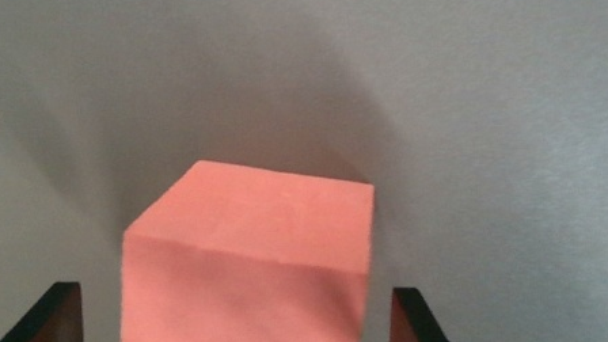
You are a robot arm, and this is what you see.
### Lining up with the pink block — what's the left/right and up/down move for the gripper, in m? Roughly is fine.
0.00 meters to the right and 0.03 meters up

